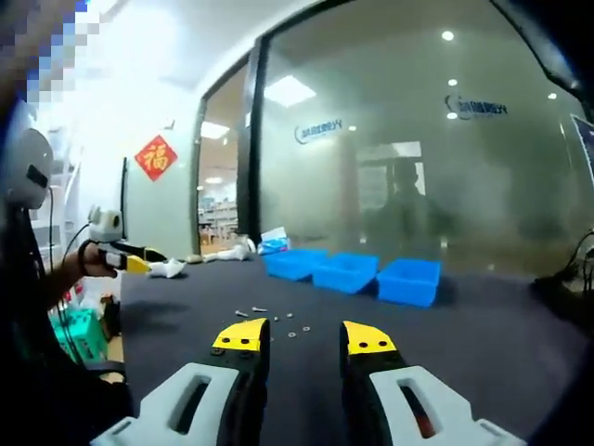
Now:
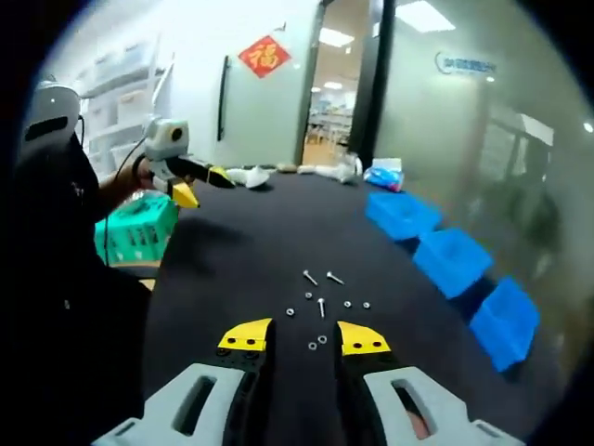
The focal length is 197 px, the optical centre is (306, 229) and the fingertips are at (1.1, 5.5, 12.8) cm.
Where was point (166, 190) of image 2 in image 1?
[118, 264]
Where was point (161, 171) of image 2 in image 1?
[111, 249]
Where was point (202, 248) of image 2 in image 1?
[154, 318]
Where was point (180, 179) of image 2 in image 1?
[129, 253]
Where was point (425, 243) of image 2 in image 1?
[320, 270]
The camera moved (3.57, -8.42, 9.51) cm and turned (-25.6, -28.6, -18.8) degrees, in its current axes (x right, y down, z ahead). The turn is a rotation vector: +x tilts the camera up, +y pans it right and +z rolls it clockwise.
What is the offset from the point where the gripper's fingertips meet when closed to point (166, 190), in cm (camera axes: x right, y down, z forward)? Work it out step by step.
Match in image 1: (118, 264)
Lens distortion: too large to triangulate
Depth by eye: about 20.4 cm
Right of the camera: about -18.1 cm
Down from the camera: about -5.1 cm
From the fingertips = (right, down, depth) - fingertips = (-18.1, -5.1, 20.4) - (1.1, 5.5, 12.8) = (-19.2, -10.6, 7.6) cm
Between the fingers? no
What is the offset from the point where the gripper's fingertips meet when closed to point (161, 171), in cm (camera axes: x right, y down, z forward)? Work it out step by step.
Match in image 1: (111, 249)
Lens distortion: too large to triangulate
Depth by eye: about 21.2 cm
Right of the camera: about -20.2 cm
Down from the camera: about -8.1 cm
From the fingertips = (right, down, depth) - fingertips = (-20.2, -8.1, 21.2) - (1.1, 5.5, 12.8) = (-21.3, -13.6, 8.4) cm
Between the fingers? no
